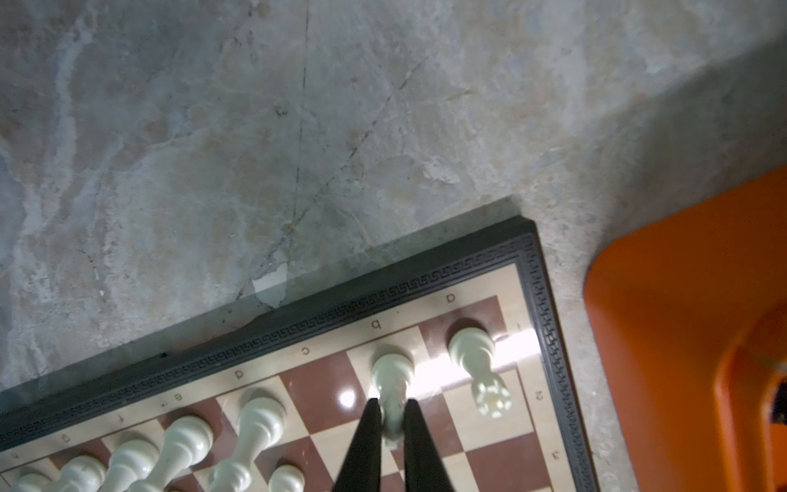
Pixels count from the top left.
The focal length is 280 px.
Which half of the photo should I crop off to keep the part of the board at (517,452), left or right?
A. left
B. right
A

Relative to the board at (517,452), is steering to the right a move away from or toward it?
A. toward
B. away from
A

